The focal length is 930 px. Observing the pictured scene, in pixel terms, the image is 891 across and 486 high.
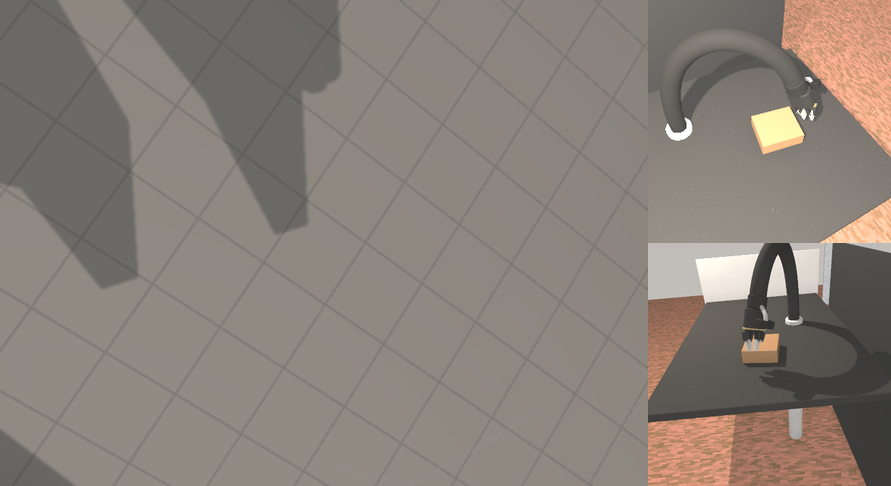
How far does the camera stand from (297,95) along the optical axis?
0.17m

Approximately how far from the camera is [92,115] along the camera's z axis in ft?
0.53

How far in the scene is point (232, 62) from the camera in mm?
167

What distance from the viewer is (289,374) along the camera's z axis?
169mm

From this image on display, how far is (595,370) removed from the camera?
0.614 feet

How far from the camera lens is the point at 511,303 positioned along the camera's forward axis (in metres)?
0.18
